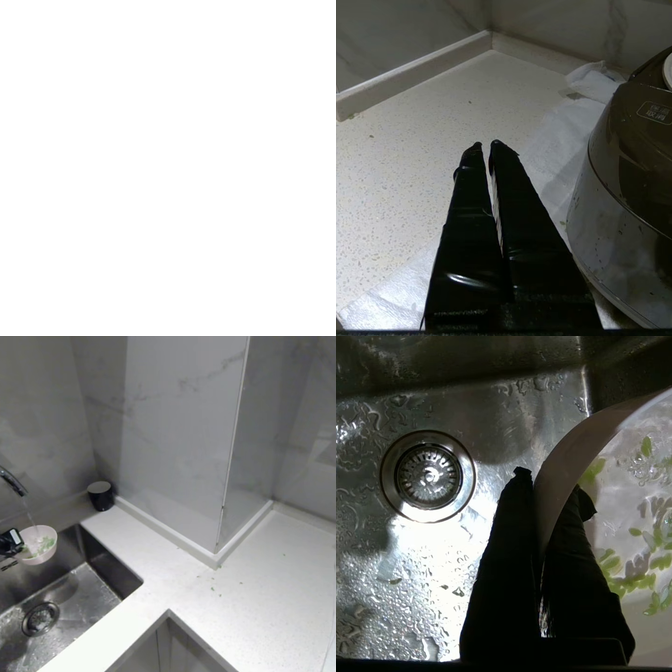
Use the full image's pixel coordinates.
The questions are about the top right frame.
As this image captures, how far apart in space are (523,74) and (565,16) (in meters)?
0.14

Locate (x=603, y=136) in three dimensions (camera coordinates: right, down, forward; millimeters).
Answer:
(72, -23, 239)

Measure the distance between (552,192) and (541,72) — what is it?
347mm

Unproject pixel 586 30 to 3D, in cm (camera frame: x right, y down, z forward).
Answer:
(15.7, -26.5, 63.0)

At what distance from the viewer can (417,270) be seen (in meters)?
0.34

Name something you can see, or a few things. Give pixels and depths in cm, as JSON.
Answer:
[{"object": "dark rice cooker", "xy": [666, 194], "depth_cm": 19.3}]

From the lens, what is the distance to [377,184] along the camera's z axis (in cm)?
42.5

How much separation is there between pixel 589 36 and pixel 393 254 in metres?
0.54

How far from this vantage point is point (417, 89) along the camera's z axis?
615 mm

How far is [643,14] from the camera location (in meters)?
0.56

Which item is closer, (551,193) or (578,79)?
(551,193)

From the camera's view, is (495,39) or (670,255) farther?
(495,39)

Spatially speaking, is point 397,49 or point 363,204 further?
point 397,49

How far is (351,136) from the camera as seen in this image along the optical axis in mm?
497

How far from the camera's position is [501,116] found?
56.1 cm

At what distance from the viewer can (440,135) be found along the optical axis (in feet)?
1.68

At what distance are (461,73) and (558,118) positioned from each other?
24.9 centimetres

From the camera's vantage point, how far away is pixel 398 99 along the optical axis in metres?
0.58
